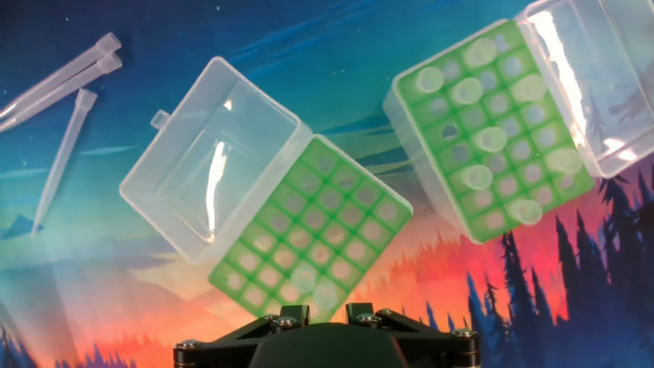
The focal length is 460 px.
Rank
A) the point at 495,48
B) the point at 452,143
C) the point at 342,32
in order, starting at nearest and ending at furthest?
the point at 495,48 → the point at 452,143 → the point at 342,32

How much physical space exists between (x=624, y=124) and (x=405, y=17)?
227mm

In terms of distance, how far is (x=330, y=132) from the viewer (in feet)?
1.435

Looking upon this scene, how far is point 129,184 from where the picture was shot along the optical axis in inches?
14.06

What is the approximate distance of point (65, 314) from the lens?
1.490 ft

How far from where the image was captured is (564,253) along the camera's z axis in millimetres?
445

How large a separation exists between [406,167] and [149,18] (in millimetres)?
276

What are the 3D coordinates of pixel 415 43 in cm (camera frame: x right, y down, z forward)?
(7.8, -13.7, 42.9)

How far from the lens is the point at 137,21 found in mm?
431

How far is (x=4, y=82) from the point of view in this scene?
0.436 metres

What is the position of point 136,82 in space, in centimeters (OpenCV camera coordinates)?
(-18.3, -10.2, 43.5)

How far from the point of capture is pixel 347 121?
1.430ft

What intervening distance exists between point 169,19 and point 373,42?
0.191 meters

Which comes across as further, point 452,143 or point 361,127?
point 361,127

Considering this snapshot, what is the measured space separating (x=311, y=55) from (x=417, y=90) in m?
0.170

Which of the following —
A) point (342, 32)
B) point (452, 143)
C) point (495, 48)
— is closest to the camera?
point (495, 48)

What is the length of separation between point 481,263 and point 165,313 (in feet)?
1.025

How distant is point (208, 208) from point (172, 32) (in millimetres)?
167

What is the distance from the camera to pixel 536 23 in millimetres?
425

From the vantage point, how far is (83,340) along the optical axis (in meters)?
0.456

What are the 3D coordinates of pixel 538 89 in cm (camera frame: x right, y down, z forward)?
(13.0, -6.4, 29.2)

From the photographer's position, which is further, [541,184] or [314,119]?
[314,119]

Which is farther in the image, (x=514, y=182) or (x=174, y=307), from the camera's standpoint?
(x=174, y=307)
